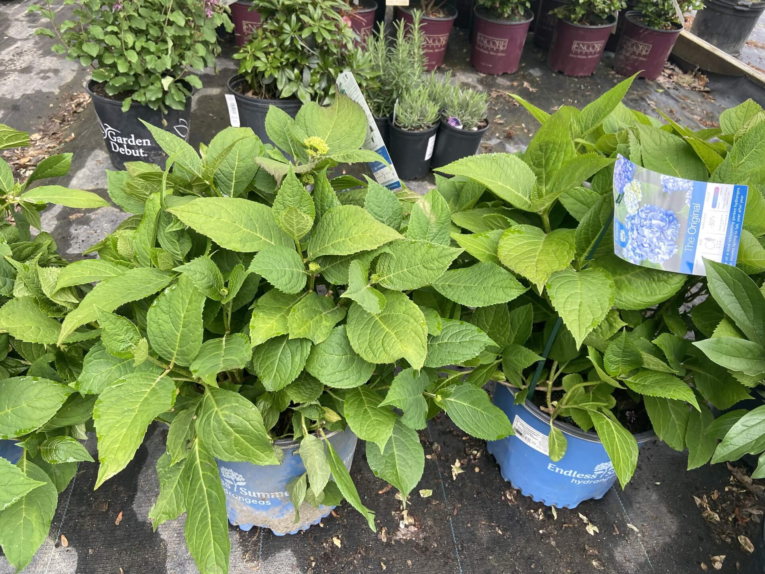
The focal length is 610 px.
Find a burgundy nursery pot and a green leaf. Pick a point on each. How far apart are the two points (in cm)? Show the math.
Burgundy nursery pot: pixel (643, 48), depth ≈ 233.4 cm
Green leaf: pixel (233, 222), depth ≈ 61.7 cm
Gap in the image plane ≈ 142.2 cm
Depth gap = 233.4 - 61.7 = 171.7 cm
Distance = √(gap in the image plane² + depth gap²) = √(142.2² + 171.7²) = 222.9 cm
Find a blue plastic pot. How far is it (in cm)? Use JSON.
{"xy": [537, 464], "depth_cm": 90.0}
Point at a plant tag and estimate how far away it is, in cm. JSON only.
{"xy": [675, 220], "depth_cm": 63.3}
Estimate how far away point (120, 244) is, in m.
0.649
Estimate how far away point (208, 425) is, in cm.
62.2
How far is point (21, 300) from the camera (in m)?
0.641
